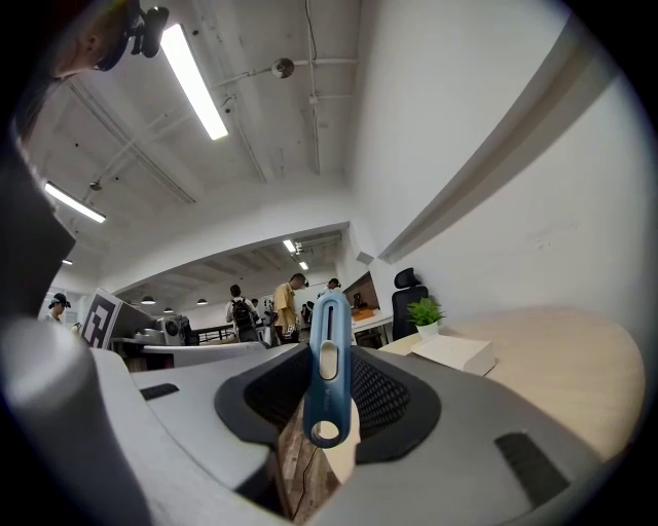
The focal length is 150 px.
Question: Can you tell how far the box located at (454,351) is from the camera? A rough figure will do.
Answer: 0.4 metres.

Question: Measure the straight-line distance from the box located at (454,351) to the spot at (220,167). A rough figure will do.
Answer: 3.3 metres.

Question: i need the depth for the spot at (300,183)
A rough figure will do.
Answer: 2.4 metres.

Question: How far from the camera would you say the spot at (351,194) is? A rough figure will do.
Answer: 2.4 metres.

Question: Compute the depth difference, the spot at (203,249) minus the spot at (380,218). A rough figure will do.
Answer: 0.5 metres.

